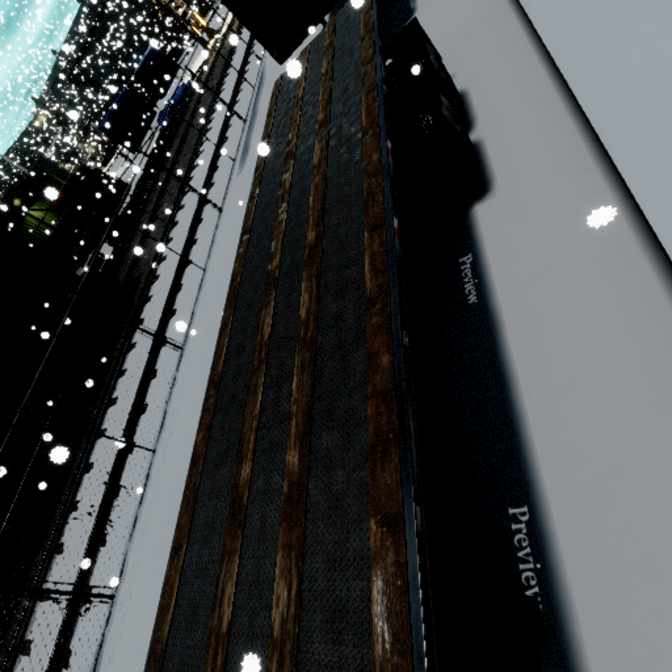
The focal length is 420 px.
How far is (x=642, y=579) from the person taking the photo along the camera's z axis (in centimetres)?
249

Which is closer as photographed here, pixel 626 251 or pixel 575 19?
pixel 626 251

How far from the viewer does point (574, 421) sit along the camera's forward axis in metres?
3.12

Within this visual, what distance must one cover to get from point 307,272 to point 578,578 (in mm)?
2817

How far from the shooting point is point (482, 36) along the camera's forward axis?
6356mm

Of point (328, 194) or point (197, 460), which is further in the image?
point (328, 194)

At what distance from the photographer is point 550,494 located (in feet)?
9.88

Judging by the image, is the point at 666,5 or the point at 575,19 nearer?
the point at 666,5

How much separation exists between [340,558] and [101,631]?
5521mm

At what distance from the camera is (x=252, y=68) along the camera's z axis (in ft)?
50.6

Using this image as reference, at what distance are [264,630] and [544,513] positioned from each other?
202cm

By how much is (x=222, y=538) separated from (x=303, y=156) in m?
3.94

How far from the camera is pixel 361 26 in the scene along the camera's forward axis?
5299 mm

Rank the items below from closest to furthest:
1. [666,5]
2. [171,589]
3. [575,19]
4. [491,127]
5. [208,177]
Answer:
[171,589], [666,5], [575,19], [491,127], [208,177]

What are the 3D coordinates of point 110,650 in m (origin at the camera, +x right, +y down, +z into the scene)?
(-2.92, 4.06, 5.21)

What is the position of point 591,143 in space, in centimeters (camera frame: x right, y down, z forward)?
(240, -182, 414)

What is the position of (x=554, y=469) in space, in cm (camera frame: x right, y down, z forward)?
(155, 95, 306)

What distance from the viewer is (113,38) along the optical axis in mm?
50437

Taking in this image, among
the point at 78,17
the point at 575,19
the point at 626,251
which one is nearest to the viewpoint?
the point at 626,251

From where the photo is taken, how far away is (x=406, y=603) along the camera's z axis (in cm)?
171

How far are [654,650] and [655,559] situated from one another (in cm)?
46

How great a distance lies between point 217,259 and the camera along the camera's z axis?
9194 millimetres

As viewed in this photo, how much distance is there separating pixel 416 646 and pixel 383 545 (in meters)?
0.39
